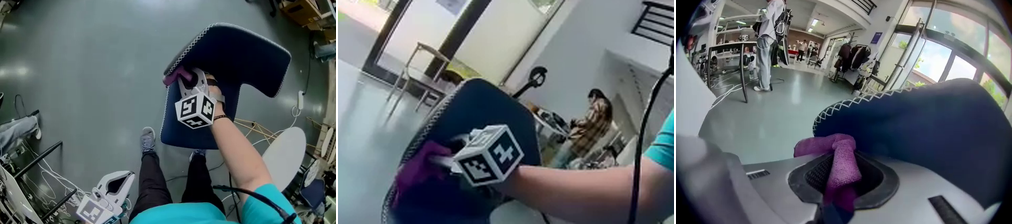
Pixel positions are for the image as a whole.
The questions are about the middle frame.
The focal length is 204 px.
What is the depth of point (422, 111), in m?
2.409
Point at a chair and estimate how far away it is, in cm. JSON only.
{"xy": [445, 212], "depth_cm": 58.6}
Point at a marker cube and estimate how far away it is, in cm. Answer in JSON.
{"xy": [489, 159], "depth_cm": 30.9}
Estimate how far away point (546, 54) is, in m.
2.688
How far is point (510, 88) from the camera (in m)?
2.856
